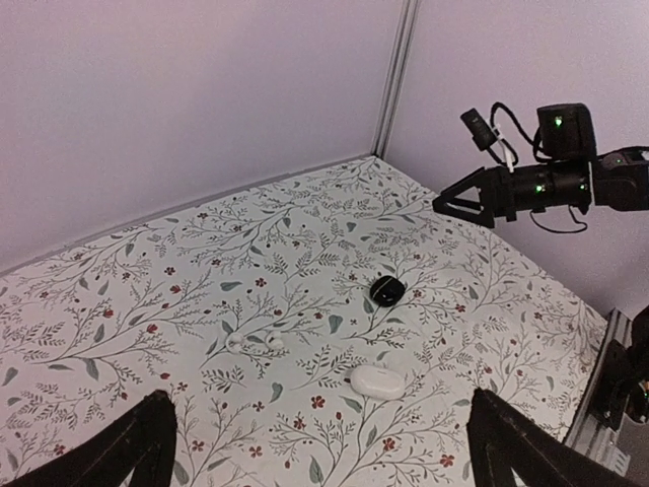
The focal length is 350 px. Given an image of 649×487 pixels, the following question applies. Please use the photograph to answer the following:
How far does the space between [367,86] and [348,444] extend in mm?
750

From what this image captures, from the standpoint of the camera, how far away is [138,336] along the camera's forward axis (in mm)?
396

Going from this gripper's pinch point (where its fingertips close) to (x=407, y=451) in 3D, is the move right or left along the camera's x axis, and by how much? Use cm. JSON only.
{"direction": "right", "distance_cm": 9.6}

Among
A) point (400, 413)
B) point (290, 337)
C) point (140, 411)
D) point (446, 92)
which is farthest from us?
point (446, 92)

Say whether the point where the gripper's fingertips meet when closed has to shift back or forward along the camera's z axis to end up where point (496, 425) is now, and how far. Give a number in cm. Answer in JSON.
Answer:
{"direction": "back", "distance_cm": 1.9}

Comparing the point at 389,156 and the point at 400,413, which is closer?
the point at 400,413

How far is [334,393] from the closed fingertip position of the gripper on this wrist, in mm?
317

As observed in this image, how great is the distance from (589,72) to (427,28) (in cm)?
39.4

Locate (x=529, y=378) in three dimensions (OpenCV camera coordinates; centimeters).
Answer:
(30.6, 20.6, 41.8)

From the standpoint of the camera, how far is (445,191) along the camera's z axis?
39.4cm

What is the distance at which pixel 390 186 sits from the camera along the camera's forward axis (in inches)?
30.78

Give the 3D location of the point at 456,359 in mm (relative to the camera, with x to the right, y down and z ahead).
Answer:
(188, 168, 437)

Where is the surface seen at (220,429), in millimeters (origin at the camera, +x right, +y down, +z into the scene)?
(-110, 207, 327)

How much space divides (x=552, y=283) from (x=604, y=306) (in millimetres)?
160

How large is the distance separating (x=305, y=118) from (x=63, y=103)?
48.4 cm

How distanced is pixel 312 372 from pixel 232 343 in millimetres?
107

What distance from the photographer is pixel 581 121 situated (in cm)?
30.4

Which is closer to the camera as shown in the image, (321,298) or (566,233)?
(321,298)

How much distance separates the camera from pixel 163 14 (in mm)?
410

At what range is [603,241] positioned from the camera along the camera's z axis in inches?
21.40

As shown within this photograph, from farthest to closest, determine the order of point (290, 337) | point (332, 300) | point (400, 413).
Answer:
1. point (332, 300)
2. point (290, 337)
3. point (400, 413)

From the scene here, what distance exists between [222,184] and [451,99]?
0.552 m

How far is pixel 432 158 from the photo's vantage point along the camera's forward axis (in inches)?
32.68

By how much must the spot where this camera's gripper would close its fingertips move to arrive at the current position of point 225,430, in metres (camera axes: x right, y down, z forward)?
(-0.104, 0.156, 0.233)

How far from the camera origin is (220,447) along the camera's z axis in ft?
1.017

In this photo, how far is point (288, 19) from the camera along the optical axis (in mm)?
548

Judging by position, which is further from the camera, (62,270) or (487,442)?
(62,270)
